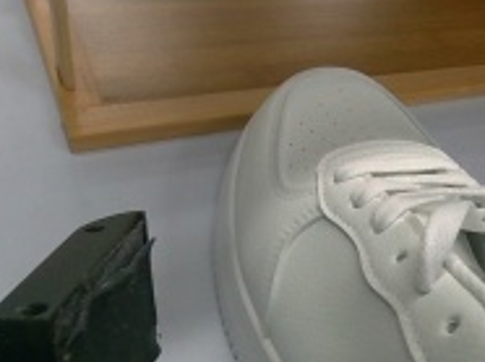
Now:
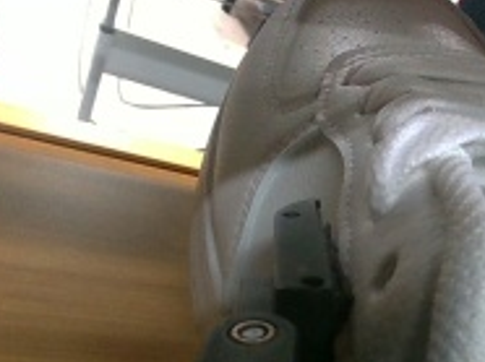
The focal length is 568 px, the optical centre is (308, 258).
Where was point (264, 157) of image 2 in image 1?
moved
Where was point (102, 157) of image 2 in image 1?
out of view
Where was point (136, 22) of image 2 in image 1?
out of view
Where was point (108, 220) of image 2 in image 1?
out of view
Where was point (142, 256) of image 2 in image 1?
out of view
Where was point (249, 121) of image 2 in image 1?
moved
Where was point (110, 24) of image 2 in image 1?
out of view
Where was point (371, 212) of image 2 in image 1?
moved
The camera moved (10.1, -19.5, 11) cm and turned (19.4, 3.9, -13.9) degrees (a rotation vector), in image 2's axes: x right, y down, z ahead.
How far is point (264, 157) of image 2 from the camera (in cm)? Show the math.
Match in image 1: it moved, so can't triangulate
Depth by eye ~ 15.6 cm
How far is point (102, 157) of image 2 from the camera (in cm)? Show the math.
Match in image 1: out of view, so can't triangulate
Depth by eye ~ 26.5 cm
